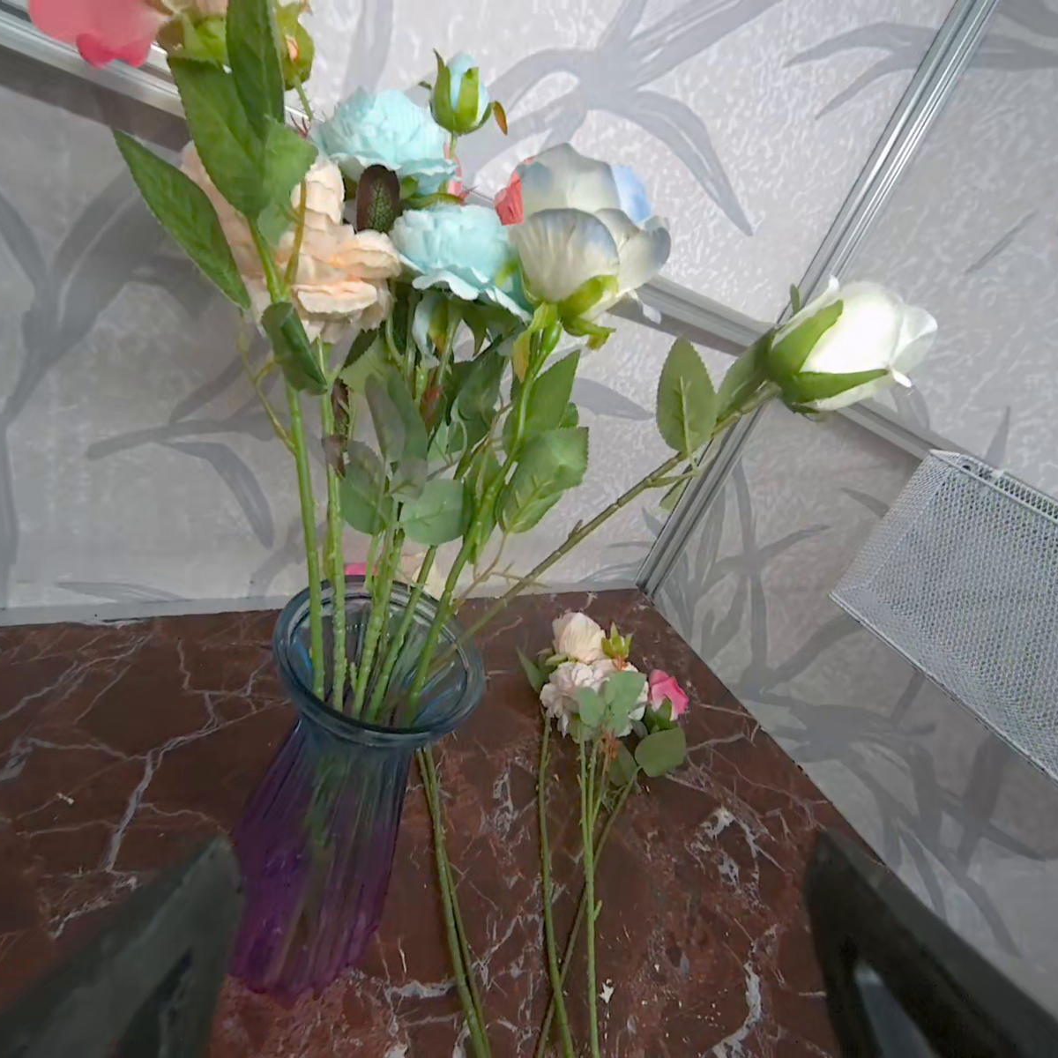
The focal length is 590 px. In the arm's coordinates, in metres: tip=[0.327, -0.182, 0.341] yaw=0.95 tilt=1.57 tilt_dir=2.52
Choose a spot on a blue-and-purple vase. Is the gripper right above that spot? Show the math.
Blue-and-purple vase: pixel (336, 826)
Spot straight below the gripper: below the image
Error right in the image ~ -0.018 m
Error up in the image ~ 0.141 m
Image right, in the arm's axes = (cos(yaw), sin(yaw)) = (cos(0.95), sin(0.95)) = (0.582, 0.813)
Image up, in the arm's axes = (-sin(yaw), cos(yaw)) = (-0.813, 0.582)
Move = error right * image right + error up * image up = -0.018 * (0.582, 0.813) + 0.141 * (-0.813, 0.582) = (-0.125, 0.067) m
New position = tip + move = (0.327, -0.182) + (-0.125, 0.067) = (0.202, -0.115) m
Length of the move = sqrt((-0.125)**2 + 0.067**2) = 0.142 m
Lined up (within 0.02 m)? 0.142 >= 0.02, so no
